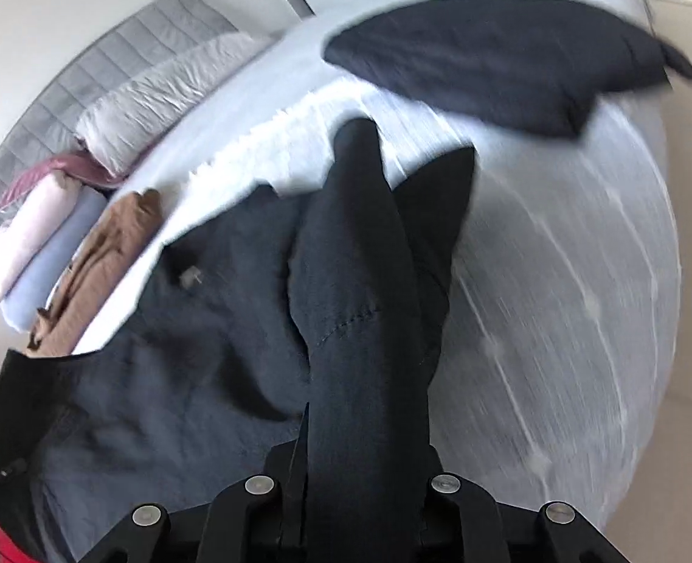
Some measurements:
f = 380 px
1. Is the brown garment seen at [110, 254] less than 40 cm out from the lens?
no
